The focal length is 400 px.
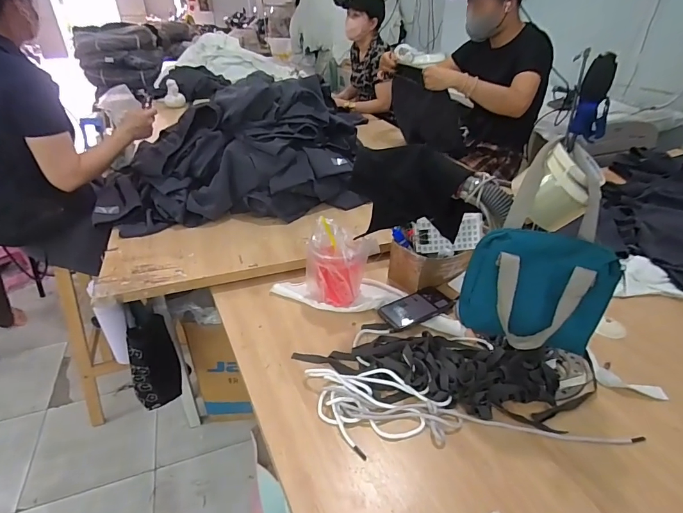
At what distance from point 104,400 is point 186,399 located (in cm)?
47.0

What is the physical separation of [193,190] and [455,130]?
0.989m

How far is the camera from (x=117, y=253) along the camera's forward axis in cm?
98.7

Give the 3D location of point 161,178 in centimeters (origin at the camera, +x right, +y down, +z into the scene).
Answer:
(-49.7, -21.4, 110.0)

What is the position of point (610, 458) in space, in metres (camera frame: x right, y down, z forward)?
(0.393, 0.295, 0.583)

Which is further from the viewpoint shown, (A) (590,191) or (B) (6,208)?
(B) (6,208)

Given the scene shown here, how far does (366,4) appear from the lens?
2.052 metres

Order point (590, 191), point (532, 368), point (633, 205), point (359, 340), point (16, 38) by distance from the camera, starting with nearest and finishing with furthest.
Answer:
1. point (590, 191)
2. point (532, 368)
3. point (359, 340)
4. point (16, 38)
5. point (633, 205)

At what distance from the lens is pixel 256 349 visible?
2.514 ft

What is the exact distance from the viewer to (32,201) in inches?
40.13

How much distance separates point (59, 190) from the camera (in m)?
1.032

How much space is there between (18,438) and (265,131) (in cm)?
145.4

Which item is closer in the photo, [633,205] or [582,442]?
[582,442]

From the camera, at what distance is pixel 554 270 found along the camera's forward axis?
55.5 cm

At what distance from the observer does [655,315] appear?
0.862 metres

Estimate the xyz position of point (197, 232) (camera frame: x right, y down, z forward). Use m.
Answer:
(-0.391, -0.065, 1.079)

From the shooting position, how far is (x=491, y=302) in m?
0.596

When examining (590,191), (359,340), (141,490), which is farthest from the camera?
(141,490)

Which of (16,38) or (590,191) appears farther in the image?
(16,38)

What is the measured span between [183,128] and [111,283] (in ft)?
1.654

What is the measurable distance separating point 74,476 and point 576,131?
171.3 centimetres

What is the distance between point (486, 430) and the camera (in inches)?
24.31

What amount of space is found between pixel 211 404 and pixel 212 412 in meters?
0.026
